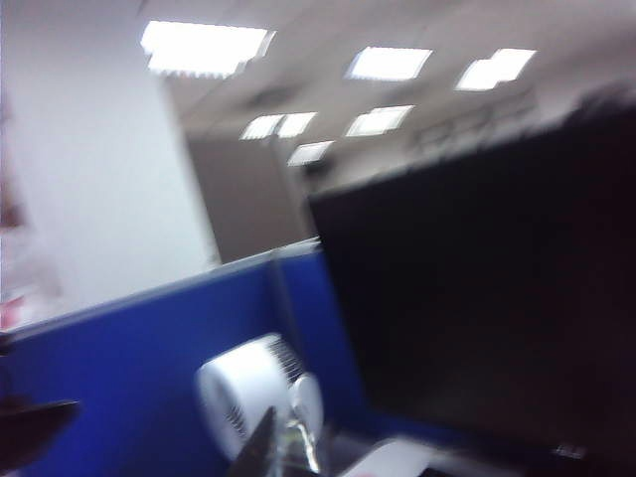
Is it the spot at pixel (502, 123) or the spot at pixel (205, 238) that's closer to the camera? Answer: the spot at pixel (205, 238)
What's the camera's distance to the spot at pixel (424, 118)? (Unit: meters) Round it. Answer: 5.1 meters
I'd like the distance from the camera to the spot at pixel (556, 187). (Unit: meters) Round it. Answer: 0.4 meters
If you measured from the camera, would the spot at pixel (388, 62) or the spot at pixel (469, 452) be closer? Answer: the spot at pixel (469, 452)
